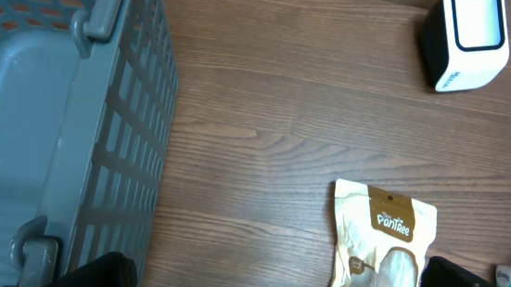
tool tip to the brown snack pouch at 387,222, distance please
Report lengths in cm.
Estimated at 31.1 centimetres.

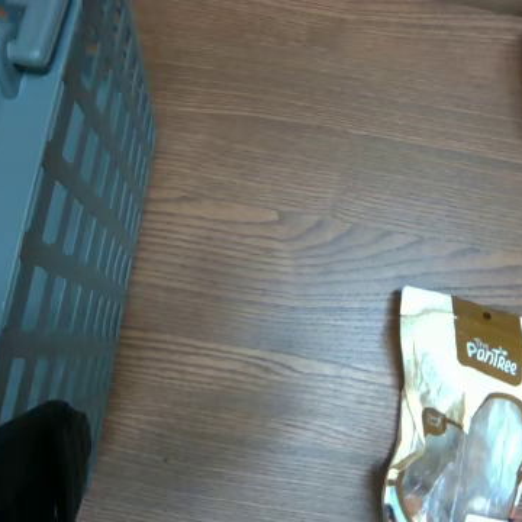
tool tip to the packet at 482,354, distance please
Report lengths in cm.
Estimated at 31.1 centimetres.

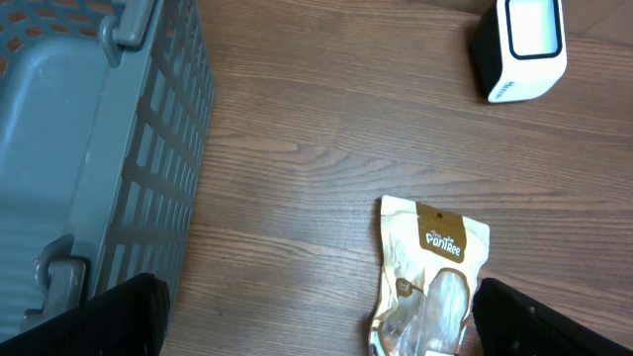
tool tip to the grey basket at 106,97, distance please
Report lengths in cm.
Estimated at 14.1 centimetres.

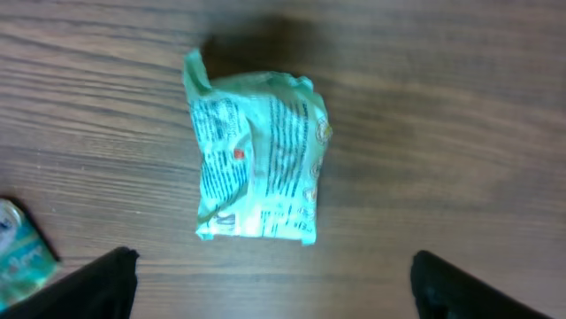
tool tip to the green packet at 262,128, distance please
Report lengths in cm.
Estimated at 5.8 centimetres.

